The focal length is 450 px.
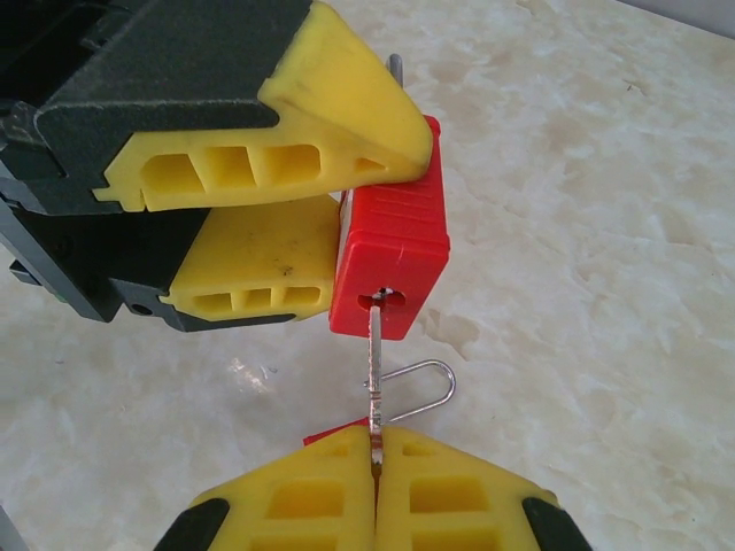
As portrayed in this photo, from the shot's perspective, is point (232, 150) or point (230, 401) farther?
point (230, 401)

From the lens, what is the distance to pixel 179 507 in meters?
0.279

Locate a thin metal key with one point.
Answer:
[373, 367]

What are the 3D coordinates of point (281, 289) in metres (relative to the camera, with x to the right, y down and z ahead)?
(-0.024, 0.003, 0.127)

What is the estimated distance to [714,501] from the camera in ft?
0.851

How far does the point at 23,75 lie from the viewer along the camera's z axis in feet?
0.285

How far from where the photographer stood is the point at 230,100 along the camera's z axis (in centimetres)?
7.5

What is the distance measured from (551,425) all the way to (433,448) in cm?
23.9

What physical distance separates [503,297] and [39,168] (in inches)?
11.71

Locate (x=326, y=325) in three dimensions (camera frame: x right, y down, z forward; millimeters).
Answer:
(-30, 33, 330)

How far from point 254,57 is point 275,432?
0.260m

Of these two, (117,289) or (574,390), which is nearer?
(117,289)

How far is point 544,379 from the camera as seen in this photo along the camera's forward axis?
0.984ft

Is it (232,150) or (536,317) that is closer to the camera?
(232,150)

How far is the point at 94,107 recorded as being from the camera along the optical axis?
0.072m

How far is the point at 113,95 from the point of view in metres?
0.073

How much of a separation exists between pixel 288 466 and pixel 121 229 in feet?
0.276

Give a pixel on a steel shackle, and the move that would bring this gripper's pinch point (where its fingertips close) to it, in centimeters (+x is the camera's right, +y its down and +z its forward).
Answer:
(419, 385), offset (3.4, 3.5, 21.1)

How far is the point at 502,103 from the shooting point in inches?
16.69
